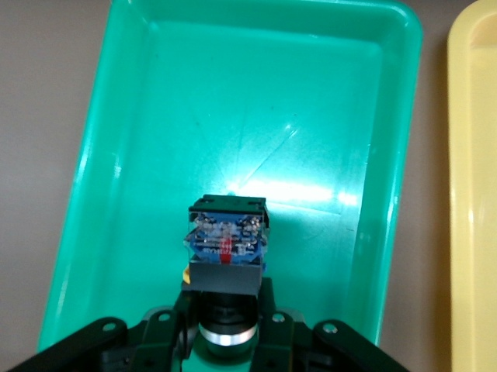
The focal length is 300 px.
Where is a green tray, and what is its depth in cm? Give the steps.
Location: (276, 100)
Edge pixels: (79, 156), (398, 200)
Apparent size = √((398 - 79)² + (200 - 156)²) = 322 px
Actual size ≈ 24.6 cm
Depth = focal length × actual size / apparent size = 300 × 24.6 / 322 = 22.9 cm
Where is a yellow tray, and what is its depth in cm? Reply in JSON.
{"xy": [474, 32], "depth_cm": 22.2}
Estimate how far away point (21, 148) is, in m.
0.275
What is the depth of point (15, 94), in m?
0.280
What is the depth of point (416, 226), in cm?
23.6
